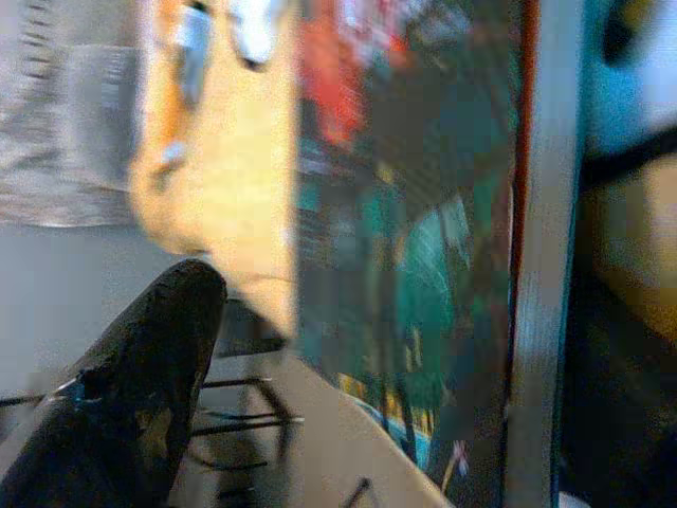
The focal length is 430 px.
1. Could you estimate how far the cover at pixel <414, 265> is from the camera in millimeters? Just the number.
101
2. Range to the spot at pixel <473, 459> in millimeters? Just the number.
86
3. does the spot at pixel <472, 382> sit further than 200 mm away from the lens
(yes/no)
No.
4. farther from camera: the spot at pixel <420, 312> or the spot at pixel <598, 284>?
spot at pixel <420, 312>
5. Find the distance between the spot at pixel <428, 417> and the camera. (Unit: millimeters) Just the number.
99
6. I need the actual distance from the spot at pixel <473, 459> to the spot at pixel <645, 230>, not the on-screen one. (Unit: millimeters) Just the number.
55
